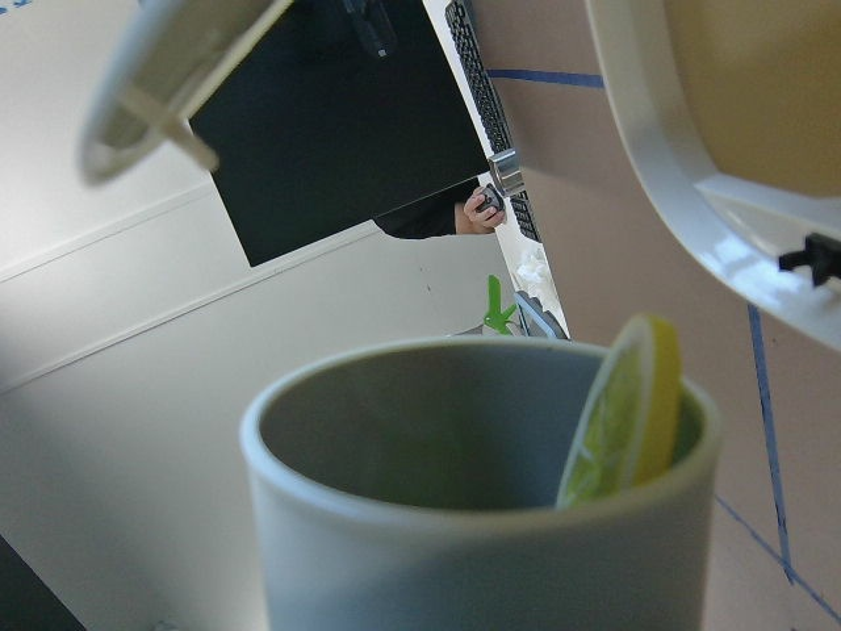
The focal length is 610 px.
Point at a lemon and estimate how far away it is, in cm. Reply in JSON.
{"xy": [623, 443], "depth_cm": 12.0}
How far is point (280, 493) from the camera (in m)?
0.090
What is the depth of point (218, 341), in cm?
274.0
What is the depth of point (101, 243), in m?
2.488
